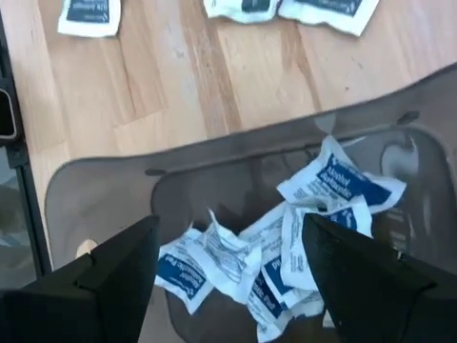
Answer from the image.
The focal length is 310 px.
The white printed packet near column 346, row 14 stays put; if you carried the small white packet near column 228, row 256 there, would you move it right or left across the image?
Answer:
right
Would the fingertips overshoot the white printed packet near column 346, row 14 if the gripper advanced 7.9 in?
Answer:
yes
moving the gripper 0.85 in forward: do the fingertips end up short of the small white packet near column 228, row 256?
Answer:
yes
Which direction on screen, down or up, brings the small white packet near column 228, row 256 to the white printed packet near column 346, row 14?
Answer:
up
